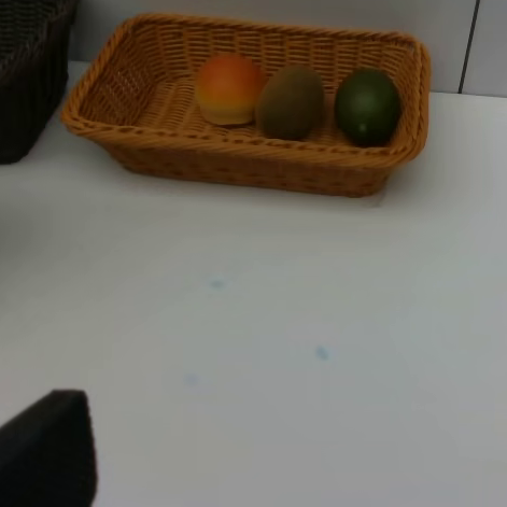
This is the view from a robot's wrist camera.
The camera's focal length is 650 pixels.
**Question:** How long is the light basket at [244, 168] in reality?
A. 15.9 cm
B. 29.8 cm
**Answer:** B. 29.8 cm

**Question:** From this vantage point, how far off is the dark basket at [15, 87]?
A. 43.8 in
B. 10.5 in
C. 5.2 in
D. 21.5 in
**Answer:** D. 21.5 in

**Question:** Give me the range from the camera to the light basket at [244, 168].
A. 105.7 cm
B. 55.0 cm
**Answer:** B. 55.0 cm

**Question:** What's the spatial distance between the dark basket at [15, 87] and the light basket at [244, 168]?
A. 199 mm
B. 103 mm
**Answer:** A. 199 mm

